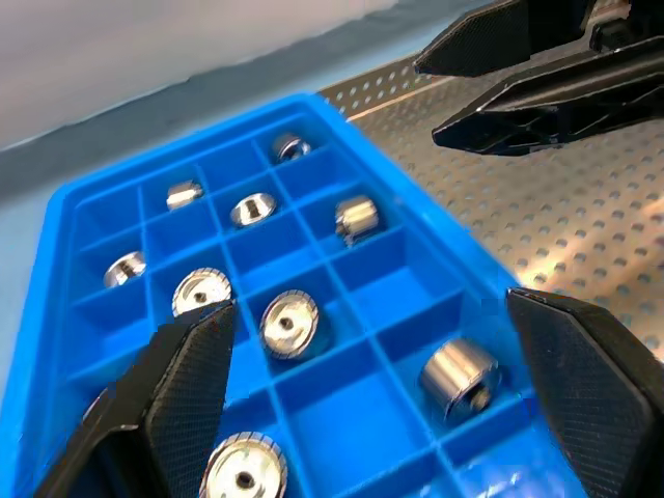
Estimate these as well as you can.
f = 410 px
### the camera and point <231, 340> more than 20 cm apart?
No

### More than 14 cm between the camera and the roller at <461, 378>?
Yes

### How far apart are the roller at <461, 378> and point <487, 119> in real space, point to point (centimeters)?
12.2 cm

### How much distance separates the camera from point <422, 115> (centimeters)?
41.5 cm

